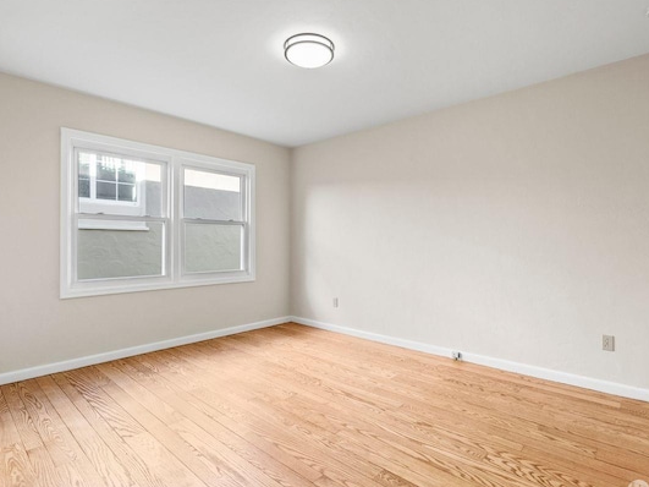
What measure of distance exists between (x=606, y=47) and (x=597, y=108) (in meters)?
0.44

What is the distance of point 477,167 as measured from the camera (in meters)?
3.44

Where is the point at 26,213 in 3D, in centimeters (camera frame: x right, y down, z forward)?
(-247, -25, 310)

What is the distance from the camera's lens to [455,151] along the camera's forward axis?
3582mm

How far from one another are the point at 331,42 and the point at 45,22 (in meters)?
1.80

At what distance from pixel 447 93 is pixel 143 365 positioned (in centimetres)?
371

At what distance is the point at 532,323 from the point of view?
310cm

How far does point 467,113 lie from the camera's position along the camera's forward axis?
3.49m

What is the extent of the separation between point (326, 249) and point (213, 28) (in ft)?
9.42

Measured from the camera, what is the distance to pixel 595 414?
2.42 metres

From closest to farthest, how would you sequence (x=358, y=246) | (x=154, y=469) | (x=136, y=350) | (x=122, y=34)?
(x=154, y=469) < (x=122, y=34) < (x=136, y=350) < (x=358, y=246)

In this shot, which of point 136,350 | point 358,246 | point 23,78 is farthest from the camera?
point 358,246

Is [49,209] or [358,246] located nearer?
[49,209]

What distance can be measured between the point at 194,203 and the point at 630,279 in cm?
417

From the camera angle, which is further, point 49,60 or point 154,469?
point 49,60

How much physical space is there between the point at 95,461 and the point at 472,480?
1.95 meters

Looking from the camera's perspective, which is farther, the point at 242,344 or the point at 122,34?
the point at 242,344

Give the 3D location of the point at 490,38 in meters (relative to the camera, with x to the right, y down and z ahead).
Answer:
(1.12, -1.38, 2.44)

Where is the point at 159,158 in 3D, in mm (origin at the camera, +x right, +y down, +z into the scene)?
(-1738, -896, 3917)

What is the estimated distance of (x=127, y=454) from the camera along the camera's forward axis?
2034 mm

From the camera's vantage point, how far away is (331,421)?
2363mm

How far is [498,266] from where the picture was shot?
10.8 ft

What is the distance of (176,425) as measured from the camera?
7.67 ft
